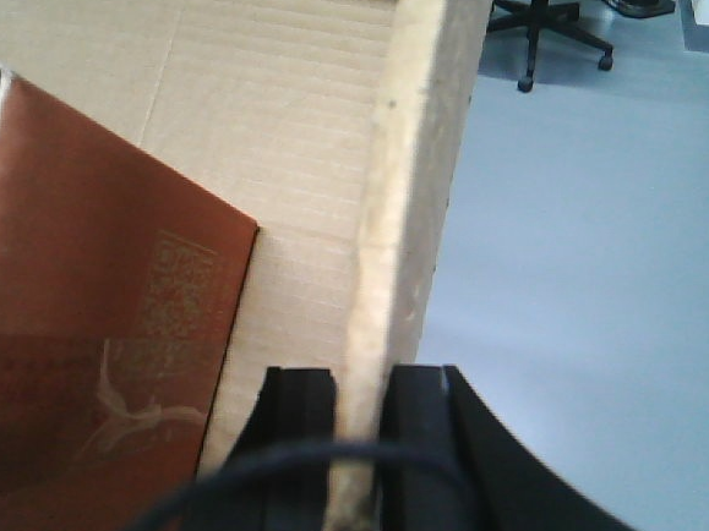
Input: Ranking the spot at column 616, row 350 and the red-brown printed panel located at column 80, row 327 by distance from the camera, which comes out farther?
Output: the spot at column 616, row 350
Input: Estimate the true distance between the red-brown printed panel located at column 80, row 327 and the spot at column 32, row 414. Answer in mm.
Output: approx. 27 mm
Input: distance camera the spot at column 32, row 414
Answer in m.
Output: approx. 0.174 m
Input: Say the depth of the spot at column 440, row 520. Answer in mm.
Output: approx. 82 mm
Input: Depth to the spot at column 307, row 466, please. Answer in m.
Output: approx. 0.088 m
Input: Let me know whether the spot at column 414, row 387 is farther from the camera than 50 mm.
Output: yes
